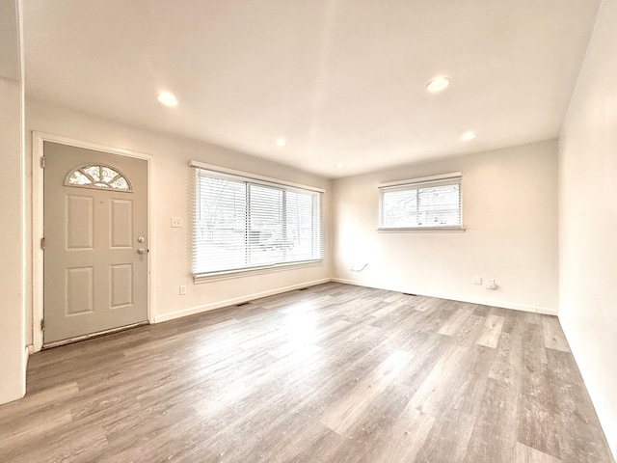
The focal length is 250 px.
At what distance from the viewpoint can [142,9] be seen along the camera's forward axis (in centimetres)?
142

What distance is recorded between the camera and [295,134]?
3209 millimetres

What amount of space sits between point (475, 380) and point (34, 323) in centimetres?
386

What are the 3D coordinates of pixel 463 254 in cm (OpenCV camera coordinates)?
(248, 36, 404)

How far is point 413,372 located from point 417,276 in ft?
9.11

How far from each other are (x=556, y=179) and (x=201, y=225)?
480cm

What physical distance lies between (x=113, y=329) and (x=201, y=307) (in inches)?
39.1

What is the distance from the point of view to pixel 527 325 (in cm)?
299

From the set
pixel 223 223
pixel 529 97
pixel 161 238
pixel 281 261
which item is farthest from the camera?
pixel 281 261

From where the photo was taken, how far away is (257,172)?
4.21 m

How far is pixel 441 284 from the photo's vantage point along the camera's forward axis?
4273 mm

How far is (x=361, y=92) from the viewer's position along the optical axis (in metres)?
2.23

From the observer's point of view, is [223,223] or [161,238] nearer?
[161,238]

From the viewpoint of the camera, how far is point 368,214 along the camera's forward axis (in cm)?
515

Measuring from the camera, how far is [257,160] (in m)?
4.21

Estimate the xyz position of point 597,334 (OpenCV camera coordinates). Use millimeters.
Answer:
(1788, 636, 1563)

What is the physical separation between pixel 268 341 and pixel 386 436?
1.46m

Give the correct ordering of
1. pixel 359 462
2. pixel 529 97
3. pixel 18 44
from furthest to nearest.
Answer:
pixel 529 97 > pixel 18 44 > pixel 359 462

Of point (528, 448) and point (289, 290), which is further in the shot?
point (289, 290)

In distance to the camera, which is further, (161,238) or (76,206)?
(161,238)

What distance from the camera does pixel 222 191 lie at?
12.4 ft

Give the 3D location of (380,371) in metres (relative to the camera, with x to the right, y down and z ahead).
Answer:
(0.58, 1.13, 2.03)

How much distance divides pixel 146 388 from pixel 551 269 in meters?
4.70
